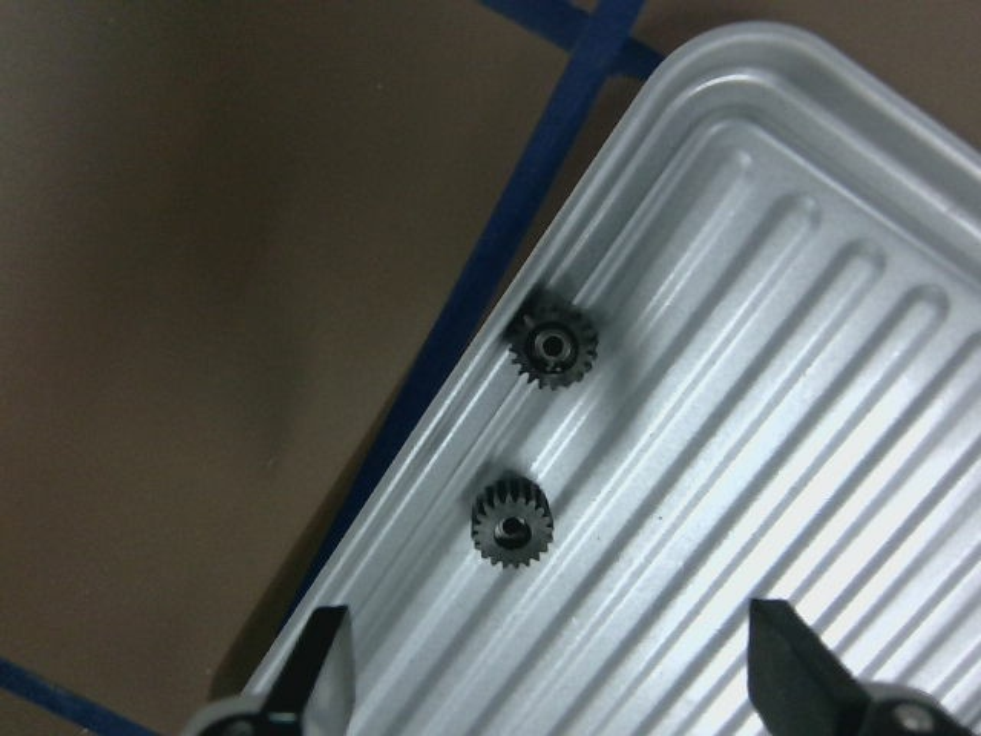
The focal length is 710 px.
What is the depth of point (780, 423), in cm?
18.7
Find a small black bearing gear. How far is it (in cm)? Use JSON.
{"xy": [512, 525], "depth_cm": 18.9}
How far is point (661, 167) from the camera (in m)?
0.174
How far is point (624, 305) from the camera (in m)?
0.182
